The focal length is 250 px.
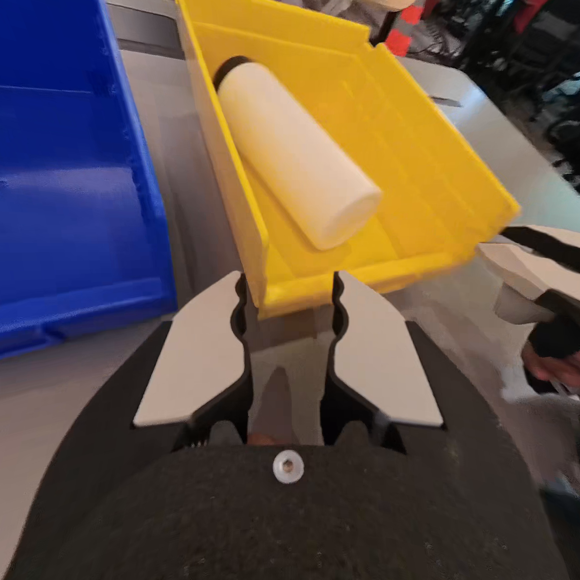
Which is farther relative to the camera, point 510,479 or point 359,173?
point 359,173

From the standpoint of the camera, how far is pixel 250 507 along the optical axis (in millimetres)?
43

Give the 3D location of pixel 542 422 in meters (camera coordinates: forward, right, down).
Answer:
(0.234, 0.238, 0.125)

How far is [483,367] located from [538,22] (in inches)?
119.24

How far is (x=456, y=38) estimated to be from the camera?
339.5 centimetres

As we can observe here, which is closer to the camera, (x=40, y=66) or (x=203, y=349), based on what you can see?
(x=203, y=349)

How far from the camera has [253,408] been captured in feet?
0.581

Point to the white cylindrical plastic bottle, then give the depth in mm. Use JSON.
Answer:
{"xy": [294, 155], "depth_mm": 213}

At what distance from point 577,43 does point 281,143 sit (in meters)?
3.793

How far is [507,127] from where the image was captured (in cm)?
55.8

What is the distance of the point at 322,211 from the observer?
8.13 inches

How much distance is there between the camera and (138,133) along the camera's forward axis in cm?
12.7

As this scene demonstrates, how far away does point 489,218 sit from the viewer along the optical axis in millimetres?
208

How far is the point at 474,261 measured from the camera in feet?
1.034

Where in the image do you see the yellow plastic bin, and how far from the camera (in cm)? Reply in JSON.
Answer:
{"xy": [414, 129], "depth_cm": 25.4}

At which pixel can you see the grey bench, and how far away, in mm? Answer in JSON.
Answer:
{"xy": [41, 398], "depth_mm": 150}

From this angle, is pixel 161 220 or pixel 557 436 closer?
pixel 161 220

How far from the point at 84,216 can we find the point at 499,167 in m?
0.623

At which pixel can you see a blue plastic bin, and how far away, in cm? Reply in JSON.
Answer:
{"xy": [64, 187], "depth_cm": 21.5}

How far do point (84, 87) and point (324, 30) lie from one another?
0.263 m

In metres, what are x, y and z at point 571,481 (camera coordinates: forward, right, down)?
(0.220, 0.251, 0.171)
